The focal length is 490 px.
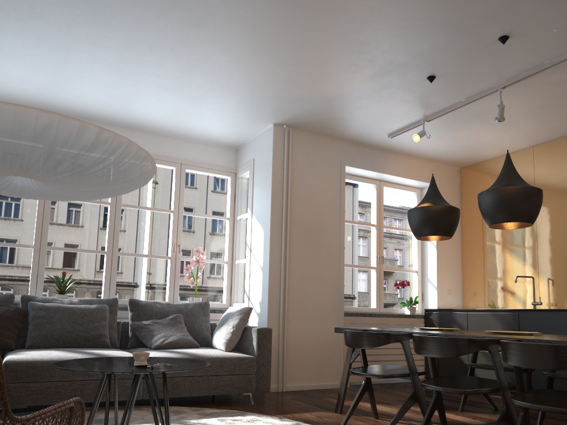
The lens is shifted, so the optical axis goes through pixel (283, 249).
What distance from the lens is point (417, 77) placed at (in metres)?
4.15

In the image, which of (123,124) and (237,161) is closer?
(123,124)

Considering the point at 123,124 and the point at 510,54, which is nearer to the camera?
the point at 510,54

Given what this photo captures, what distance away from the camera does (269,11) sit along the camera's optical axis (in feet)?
10.8

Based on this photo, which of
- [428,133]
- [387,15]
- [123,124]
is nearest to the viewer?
[387,15]

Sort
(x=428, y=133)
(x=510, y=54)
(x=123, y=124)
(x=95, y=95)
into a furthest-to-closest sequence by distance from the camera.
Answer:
(x=123, y=124) > (x=428, y=133) > (x=95, y=95) > (x=510, y=54)

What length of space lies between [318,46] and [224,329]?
2514mm

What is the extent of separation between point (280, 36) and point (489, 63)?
5.54ft

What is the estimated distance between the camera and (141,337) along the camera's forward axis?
4399 mm

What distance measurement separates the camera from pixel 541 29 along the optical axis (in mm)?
3418

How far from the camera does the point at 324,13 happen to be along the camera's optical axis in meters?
3.30

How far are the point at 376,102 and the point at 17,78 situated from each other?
128 inches

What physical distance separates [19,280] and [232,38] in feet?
190

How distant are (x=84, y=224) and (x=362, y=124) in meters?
55.9

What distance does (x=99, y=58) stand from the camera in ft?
13.1

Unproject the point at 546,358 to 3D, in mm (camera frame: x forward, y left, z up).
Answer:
(2174, -1166, -484)

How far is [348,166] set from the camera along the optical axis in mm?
5672

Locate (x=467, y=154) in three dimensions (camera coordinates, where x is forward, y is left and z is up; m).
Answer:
(6.02, -2.26, 1.17)

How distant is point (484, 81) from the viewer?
4.18m

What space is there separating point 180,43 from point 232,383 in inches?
108

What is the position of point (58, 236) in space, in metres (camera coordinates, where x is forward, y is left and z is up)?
(55.21, 25.38, 1.44)

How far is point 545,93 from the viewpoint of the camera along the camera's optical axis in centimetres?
436

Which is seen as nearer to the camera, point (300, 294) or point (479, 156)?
point (300, 294)
